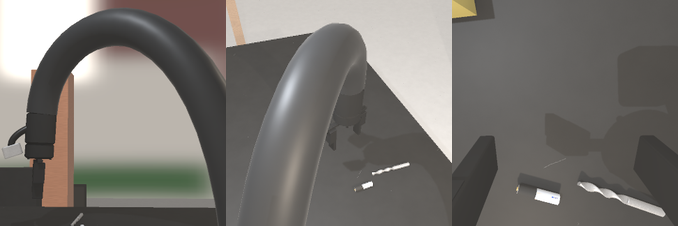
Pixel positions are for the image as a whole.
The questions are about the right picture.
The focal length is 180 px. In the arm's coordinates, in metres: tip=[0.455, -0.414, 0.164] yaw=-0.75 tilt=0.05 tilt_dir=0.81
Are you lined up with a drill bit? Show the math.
Drill bit: at (624, 199)
Going straight down, the gripper lands at: (556, 109)
Gap right in the picture ≈ 0.071 m
Gap up in the picture ≈ -0.095 m
Picture right, in the arm's axes = (cos(yaw), sin(yaw)) = (cos(-0.75), sin(-0.75)) = (0.732, -0.682)
Picture up, in the arm's axes = (-sin(yaw), cos(yaw)) = (0.682, 0.732)
Move = gap right × picture right + gap up × picture up = 0.071 × (0.732, -0.682) + (-0.095) × (0.682, 0.732) = (-0.013, -0.118) m
New position = tip + move = (0.455, -0.414) + (-0.013, -0.118) = (0.442, -0.532) m
Distance to move = √((-0.013)² + (-0.118)²) = 0.119 m
Lined up (within 0.02 m)? 0.119 ≥ 0.02, so no
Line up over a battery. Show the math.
Battery: at (538, 194)
Going straight down, the gripper lands at: (556, 109)
Gap right in the picture ≈ -0.017 m
Gap up in the picture ≈ -0.086 m
Picture right, in the arm's axes = (cos(yaw), sin(yaw)) = (cos(-0.75), sin(-0.75)) = (0.732, -0.682)
Picture up, in the arm's axes = (-sin(yaw), cos(yaw)) = (0.682, 0.732)
Move = gap right × picture right + gap up × picture up = -0.017 × (0.732, -0.682) + (-0.086) × (0.682, 0.732) = (-0.071, -0.051) m
New position = tip + move = (0.455, -0.414) + (-0.071, -0.051) = (0.384, -0.465) m
Distance to move = √((-0.071)² + (-0.051)²) = 0.087 m
Lined up already (within 0.02 m)? 0.087 ≥ 0.02, so no
